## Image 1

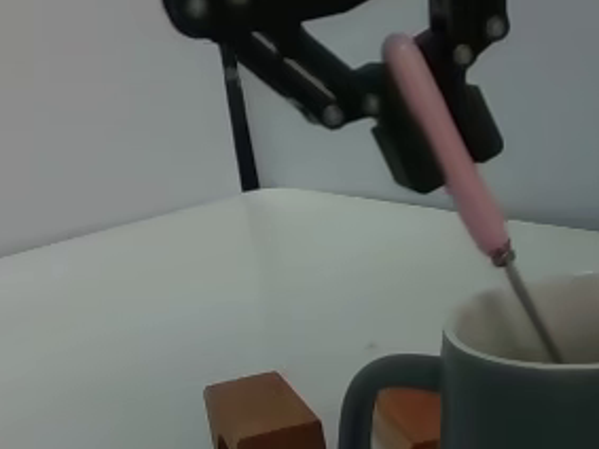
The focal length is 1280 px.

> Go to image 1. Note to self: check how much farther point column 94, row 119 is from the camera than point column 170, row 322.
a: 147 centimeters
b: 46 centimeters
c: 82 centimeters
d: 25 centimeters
d: 25 centimeters
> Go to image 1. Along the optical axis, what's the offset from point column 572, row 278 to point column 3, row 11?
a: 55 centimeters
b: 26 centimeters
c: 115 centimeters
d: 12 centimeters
a: 55 centimeters
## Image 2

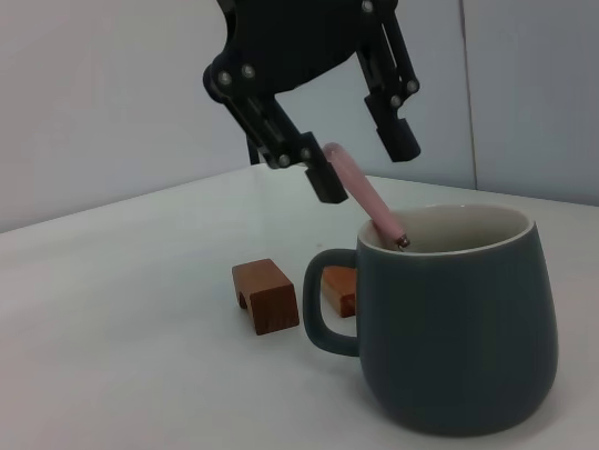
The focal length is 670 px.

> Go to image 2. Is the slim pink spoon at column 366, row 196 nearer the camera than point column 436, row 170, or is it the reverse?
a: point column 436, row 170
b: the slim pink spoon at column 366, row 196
b: the slim pink spoon at column 366, row 196
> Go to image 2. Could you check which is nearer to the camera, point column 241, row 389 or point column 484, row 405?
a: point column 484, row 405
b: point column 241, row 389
a: point column 484, row 405
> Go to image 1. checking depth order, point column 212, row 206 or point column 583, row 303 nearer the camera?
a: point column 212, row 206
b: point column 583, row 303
b: point column 583, row 303
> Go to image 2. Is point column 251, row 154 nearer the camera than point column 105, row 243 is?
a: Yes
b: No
b: No
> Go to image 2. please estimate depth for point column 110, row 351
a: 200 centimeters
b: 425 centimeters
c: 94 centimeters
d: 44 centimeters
d: 44 centimeters
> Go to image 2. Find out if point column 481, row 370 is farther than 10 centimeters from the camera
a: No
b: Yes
b: Yes
